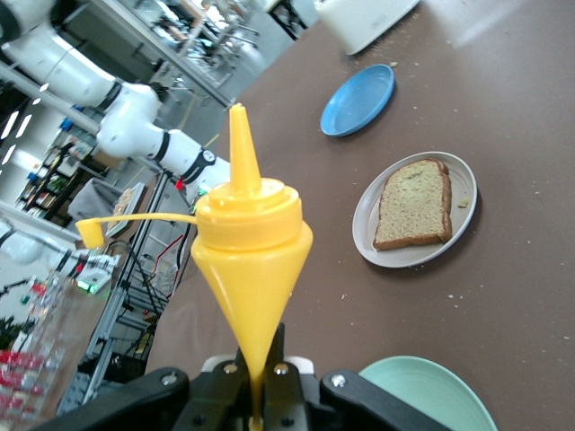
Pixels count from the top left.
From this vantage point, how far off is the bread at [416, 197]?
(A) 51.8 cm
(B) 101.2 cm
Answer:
(A) 51.8 cm
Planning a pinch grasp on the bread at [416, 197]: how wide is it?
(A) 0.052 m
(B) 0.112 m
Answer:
(B) 0.112 m
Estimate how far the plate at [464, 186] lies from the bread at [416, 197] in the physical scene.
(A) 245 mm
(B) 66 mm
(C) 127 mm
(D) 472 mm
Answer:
(B) 66 mm
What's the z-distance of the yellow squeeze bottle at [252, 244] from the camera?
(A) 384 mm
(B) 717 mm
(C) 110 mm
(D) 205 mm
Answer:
(C) 110 mm
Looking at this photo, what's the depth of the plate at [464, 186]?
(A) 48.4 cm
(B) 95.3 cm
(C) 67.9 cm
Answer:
(A) 48.4 cm
